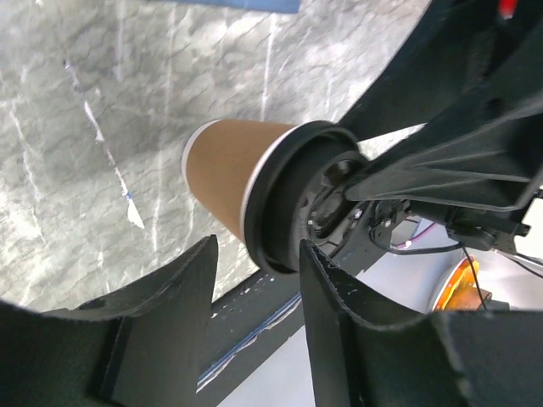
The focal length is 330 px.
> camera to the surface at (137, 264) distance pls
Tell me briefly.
The camera is 23.2 centimeters from the surface at (137, 264).
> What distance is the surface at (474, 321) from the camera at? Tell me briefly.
I'd say 3.3 centimeters.
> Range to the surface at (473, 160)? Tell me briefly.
14.4 centimeters or so.
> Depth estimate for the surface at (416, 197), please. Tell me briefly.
About 16.8 centimeters.
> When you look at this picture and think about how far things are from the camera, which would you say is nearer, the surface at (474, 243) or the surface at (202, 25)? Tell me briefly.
Pretty sure it's the surface at (202, 25).
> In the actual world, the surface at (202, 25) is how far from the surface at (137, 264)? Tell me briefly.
They're about 16.3 centimeters apart.
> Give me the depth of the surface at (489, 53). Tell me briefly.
Somewhere near 15.1 centimeters.
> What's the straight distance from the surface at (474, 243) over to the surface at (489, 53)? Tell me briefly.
roughly 30.8 centimeters
